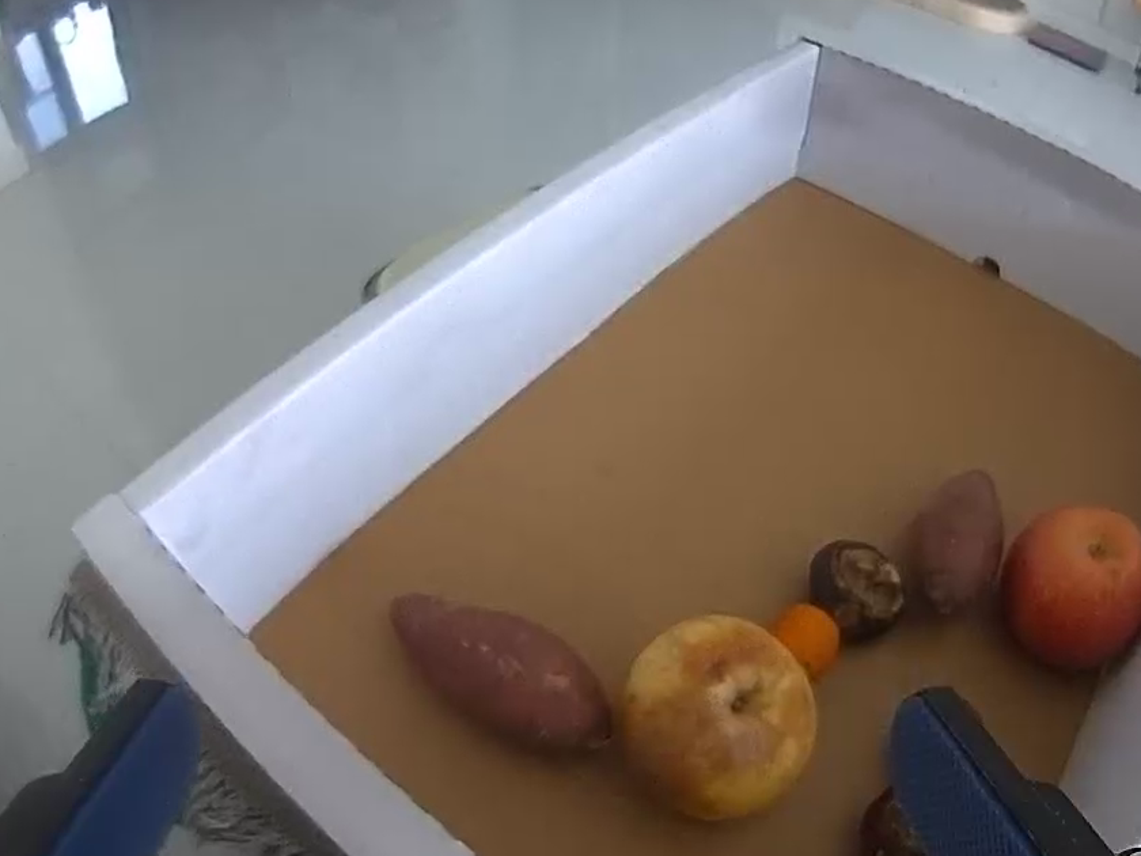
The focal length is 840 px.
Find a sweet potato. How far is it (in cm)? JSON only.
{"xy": [500, 669], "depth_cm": 26.8}
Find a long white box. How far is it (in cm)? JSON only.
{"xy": [470, 326], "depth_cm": 32.9}
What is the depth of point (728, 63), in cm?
182.5
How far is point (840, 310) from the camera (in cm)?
43.3
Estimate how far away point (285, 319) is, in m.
1.26
